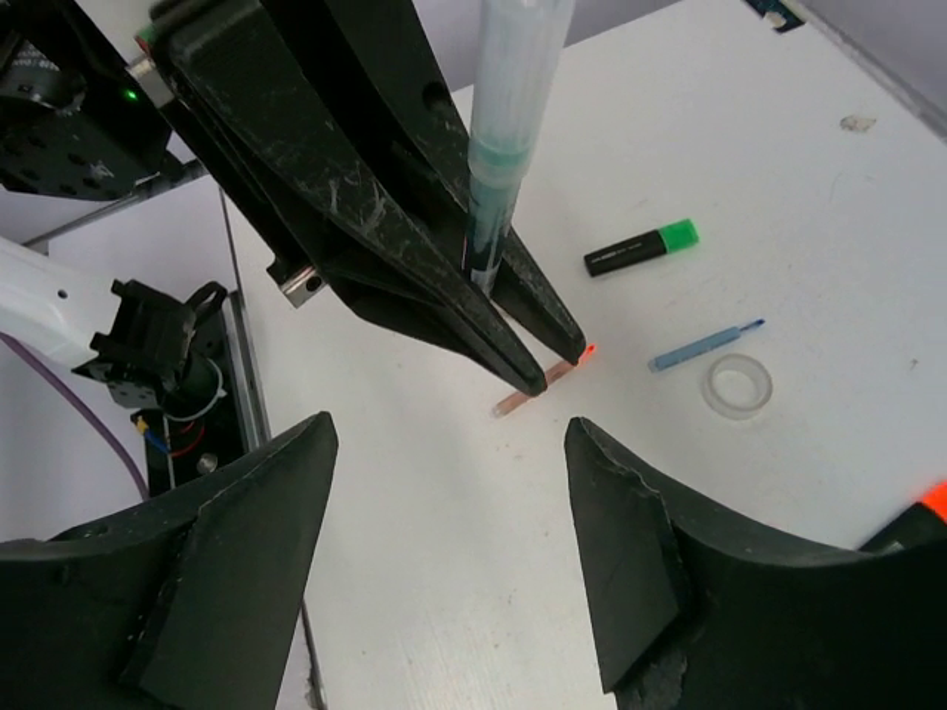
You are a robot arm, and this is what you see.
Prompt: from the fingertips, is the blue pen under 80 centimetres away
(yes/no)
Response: Yes.

